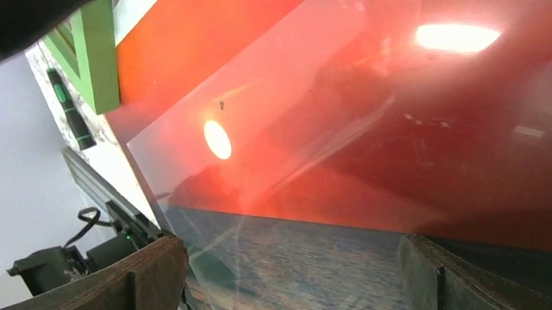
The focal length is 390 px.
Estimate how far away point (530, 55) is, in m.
0.093
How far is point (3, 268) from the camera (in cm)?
67.2
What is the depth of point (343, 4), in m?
0.124
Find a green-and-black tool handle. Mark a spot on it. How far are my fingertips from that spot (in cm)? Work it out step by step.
Where the fingertips would meet: pixel (292, 243), depth ≈ 14.9 cm
Green-and-black tool handle: pixel (77, 127), depth ≈ 45.3 cm
Forward = object depth − fingertip depth = 45.3 − 14.9 = 30.4 cm
Right of the fingertips ≈ -26.8 cm
Down from the fingertips ≈ -9.7 cm
Distance = √(forward² + right² + down²) = √(30.4² + (-26.8)² + (-9.7)²) = 41.7 cm
